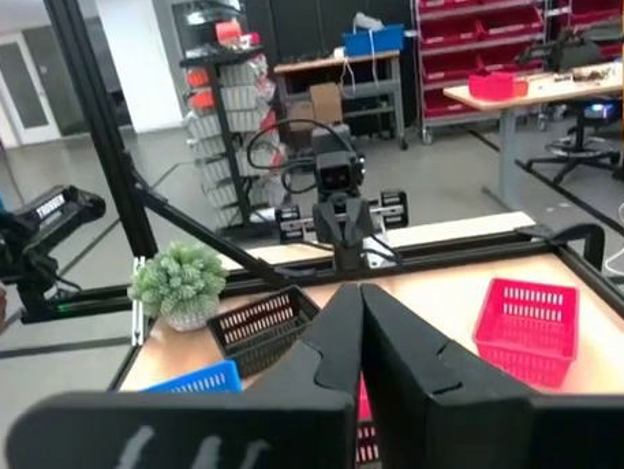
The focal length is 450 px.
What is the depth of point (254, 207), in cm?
296.5
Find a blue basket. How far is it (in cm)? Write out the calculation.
Position in the image: (213, 379)
Edges: (161, 383), (238, 375)
Size in pixels = sqrt((238 - 161)^2 + (383 - 375)^2) = 77 px
Physical size: about 9.7 cm
Depth = focal length * physical size / size in pixels = 450 * 9.7 / 77 = 56.7 cm
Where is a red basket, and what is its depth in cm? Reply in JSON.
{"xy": [526, 334], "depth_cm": 60.0}
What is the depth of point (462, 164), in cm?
371.0
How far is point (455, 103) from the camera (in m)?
4.355
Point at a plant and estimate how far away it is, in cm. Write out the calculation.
Position in the image: (178, 286)
Edges: (133, 280), (225, 277)
Size in pixels = sqrt((225 - 133)^2 + (280 - 277)^2) = 92 px
Physical size: about 13.8 cm
Depth = focal length * physical size / size in pixels = 450 * 13.8 / 92 = 67.5 cm
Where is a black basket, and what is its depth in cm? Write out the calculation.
Position in the image: (247, 327)
Edges: (221, 352), (315, 305)
Size in pixels = sqrt((315 - 221)^2 + (352 - 305)^2) = 105 px
Physical size: about 15.1 cm
Depth = focal length * physical size / size in pixels = 450 * 15.1 / 105 = 64.7 cm
